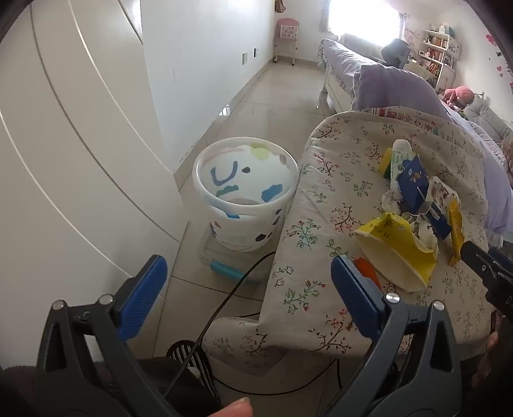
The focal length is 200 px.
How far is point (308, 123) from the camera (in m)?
1.096
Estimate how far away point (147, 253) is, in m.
0.373
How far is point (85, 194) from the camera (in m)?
0.193
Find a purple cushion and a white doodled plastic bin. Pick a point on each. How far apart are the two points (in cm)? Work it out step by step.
Purple cushion: at (378, 86), depth ≈ 31.8 cm
White doodled plastic bin: at (246, 180), depth ≈ 47.6 cm
Offset in the image plane ≈ 36.6 cm
Depth offset = 47.6 - 31.8 = 15.8 cm
Straight-line distance = sqrt(offset in the image plane^2 + depth offset^2) = sqrt(36.6^2 + 15.8^2) = 39.9 cm
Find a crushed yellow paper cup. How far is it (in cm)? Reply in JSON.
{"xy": [387, 241], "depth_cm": 20.5}
